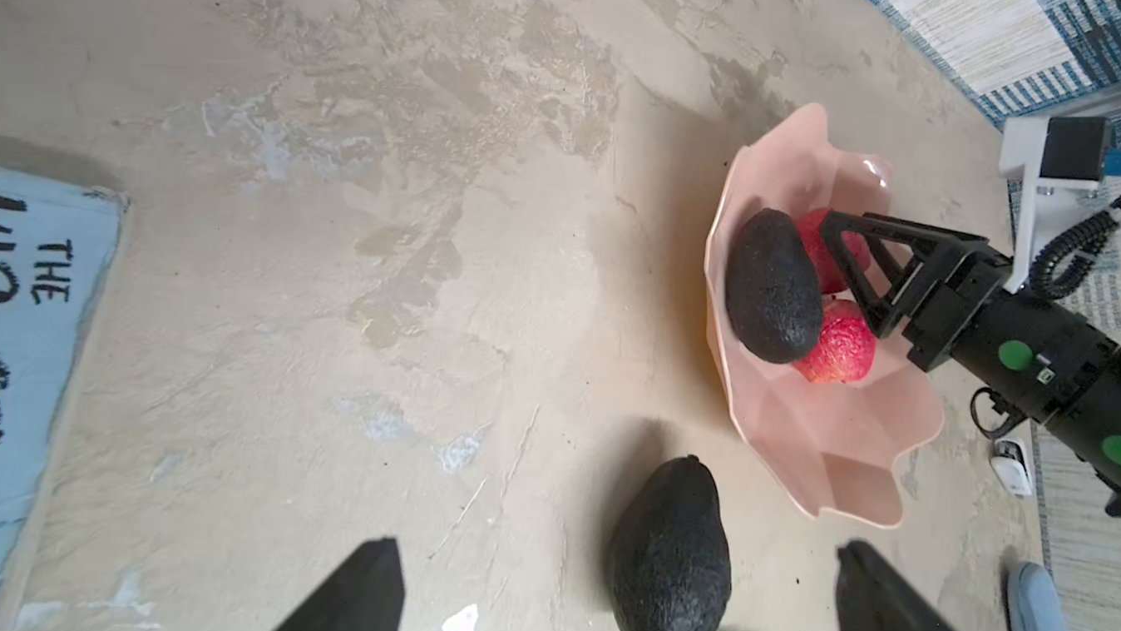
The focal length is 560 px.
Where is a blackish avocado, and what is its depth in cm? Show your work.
Location: (671, 546)
Edges: (606, 578), (728, 555)
Apparent size = √((728 − 606)² + (578 − 555)²) = 124 px
Physical size ≈ 6.0 cm
Depth = focal length × physical size ÷ apparent size = 560 × 6.0 ÷ 124 = 27.1 cm
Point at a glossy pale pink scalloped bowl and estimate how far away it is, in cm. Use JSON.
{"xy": [826, 434], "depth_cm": 39.0}
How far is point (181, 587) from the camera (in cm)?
19.4
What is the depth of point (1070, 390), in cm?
29.0
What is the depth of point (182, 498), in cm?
19.7
